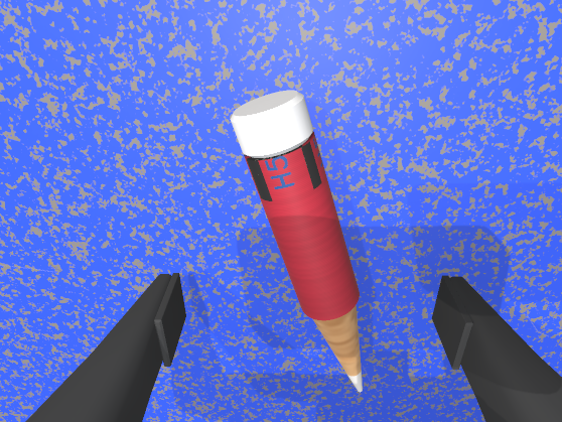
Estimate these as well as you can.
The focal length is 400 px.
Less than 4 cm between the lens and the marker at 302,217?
No
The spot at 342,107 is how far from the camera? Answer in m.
0.090 m
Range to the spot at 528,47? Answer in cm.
8.2 cm
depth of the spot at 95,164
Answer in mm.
101 mm
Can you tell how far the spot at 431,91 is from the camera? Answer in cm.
8.7 cm
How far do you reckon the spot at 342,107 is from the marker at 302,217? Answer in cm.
2.7 cm
